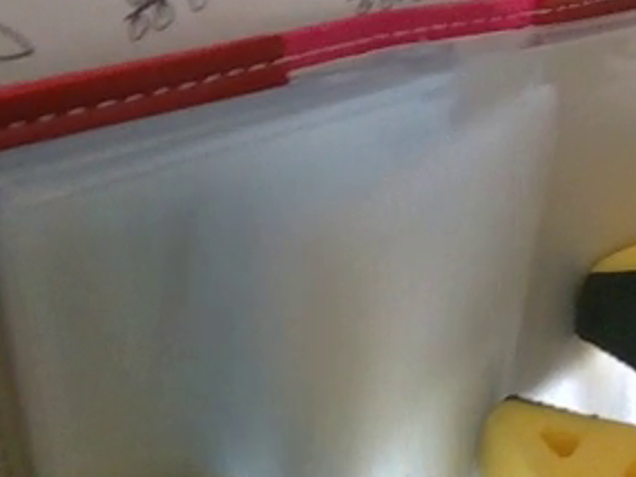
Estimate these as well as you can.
Q: Please tell me the depth of the point at (494, 259) as seen from the camera. (in metres)
A: 0.13
Q: Please tell me the depth of the point at (63, 224) as seen from the camera. (in metres)
A: 0.08
Q: Please tell me the depth of the point at (197, 462) as seen from the camera. (in metres)
A: 0.10
